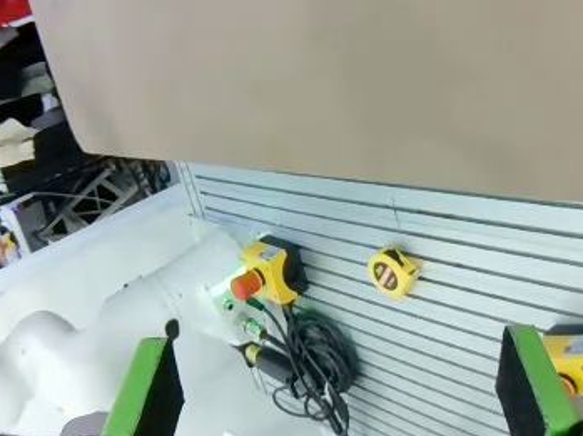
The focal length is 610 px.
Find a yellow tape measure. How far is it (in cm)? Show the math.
Pixel: (393, 273)
Opposite edges: (372, 256), (409, 287)
Apparent span = sqrt((409 - 372)^2 + (287 - 256)^2) = 48 px
Actual span: about 5.9 cm
Depth = focal length * actual span / apparent span = 610 * 5.9 / 48 = 75.0 cm
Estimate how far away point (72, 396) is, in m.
0.761
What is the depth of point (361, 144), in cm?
47.9
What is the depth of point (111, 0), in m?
0.700
